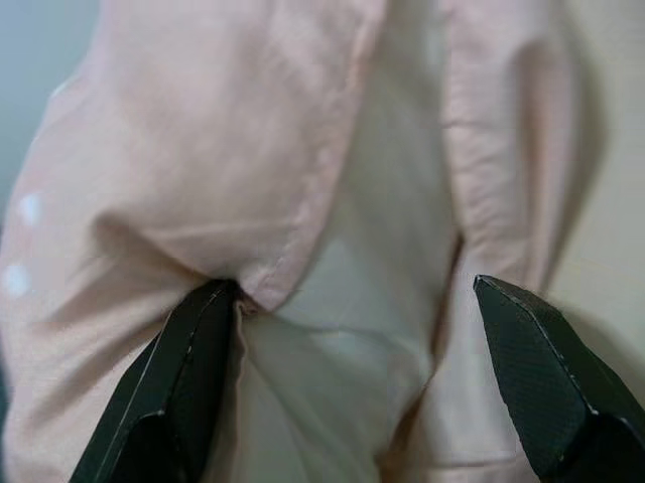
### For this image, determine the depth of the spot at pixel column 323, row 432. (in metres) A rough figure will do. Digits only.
0.10

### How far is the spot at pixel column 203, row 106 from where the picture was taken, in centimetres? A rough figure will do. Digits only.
9

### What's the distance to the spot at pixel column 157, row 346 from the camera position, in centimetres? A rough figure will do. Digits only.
8

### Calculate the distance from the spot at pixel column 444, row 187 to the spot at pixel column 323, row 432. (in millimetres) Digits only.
74

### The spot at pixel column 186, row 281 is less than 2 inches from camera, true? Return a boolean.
False

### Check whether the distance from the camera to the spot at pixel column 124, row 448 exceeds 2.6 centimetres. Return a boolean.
True

